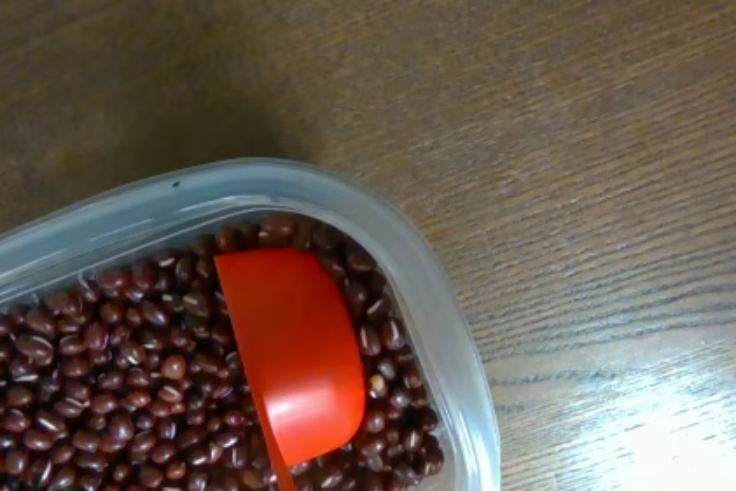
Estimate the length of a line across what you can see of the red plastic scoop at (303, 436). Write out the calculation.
Real size ≈ 2.4 cm
Edge pixels: (268, 446), (359, 421)
Size in pixels = √((359 - 268)² + (446 - 421)²) = 94 px
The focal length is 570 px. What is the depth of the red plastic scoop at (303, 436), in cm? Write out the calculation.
Distance = focal length × real size / size in pixels = 570 × 2.4 / 94 = 14.6 cm
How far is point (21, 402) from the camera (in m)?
0.149
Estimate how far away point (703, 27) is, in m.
0.175
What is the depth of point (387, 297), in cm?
14.7
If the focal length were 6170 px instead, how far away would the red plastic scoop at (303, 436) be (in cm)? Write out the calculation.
Distance = focal length × real size / size in pixels = 6170 × 2.4 / 94 = 157.5 cm
